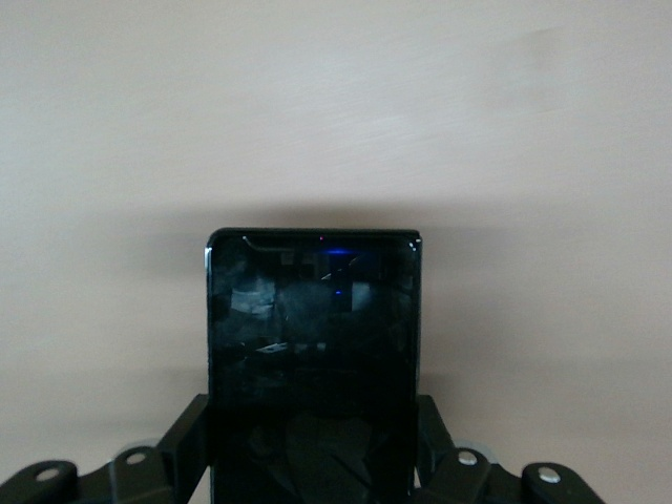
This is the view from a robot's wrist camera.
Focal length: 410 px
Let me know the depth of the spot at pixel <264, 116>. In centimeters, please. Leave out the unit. 16.0
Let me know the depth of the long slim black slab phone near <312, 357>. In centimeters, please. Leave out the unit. 13.2
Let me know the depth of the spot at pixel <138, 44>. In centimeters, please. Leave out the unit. 15.6
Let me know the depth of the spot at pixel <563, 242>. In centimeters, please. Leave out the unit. 16.4
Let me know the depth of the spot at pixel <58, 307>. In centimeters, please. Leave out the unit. 18.1
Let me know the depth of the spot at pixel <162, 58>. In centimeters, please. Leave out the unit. 15.7
